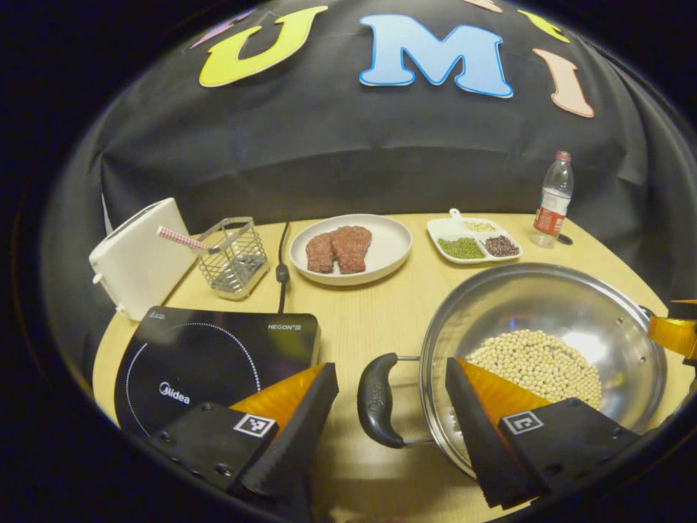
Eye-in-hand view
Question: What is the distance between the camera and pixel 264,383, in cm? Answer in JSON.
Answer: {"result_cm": 16.6}

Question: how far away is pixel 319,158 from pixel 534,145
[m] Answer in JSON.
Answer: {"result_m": 0.540}

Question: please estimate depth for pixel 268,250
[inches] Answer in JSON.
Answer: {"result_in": 18.7}

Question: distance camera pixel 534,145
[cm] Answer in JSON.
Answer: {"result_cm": 37.3}

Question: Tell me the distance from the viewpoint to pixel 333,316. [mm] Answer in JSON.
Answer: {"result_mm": 304}

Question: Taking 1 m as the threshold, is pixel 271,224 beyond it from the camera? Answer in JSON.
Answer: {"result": false}

